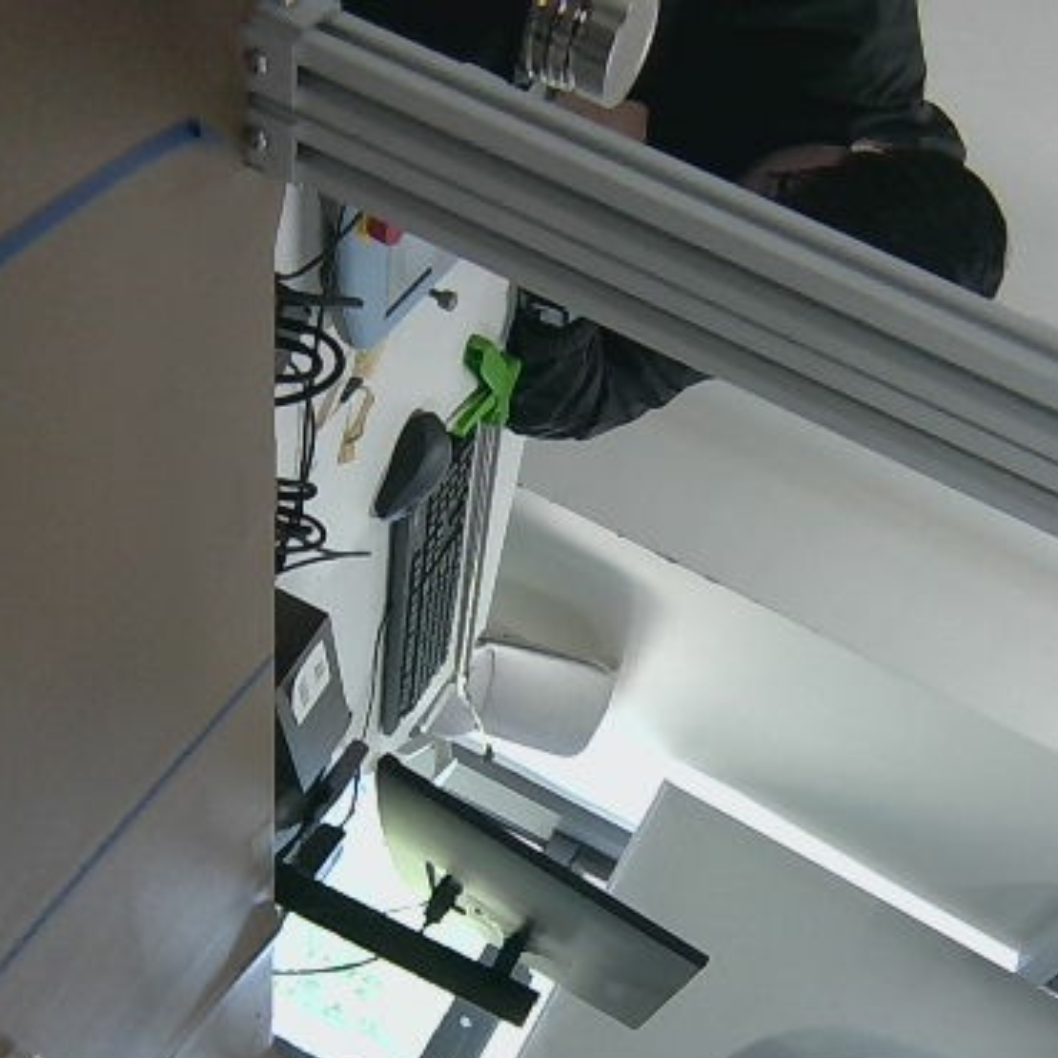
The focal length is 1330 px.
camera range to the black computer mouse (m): 1.184
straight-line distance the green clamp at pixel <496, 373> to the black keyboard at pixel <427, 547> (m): 0.189
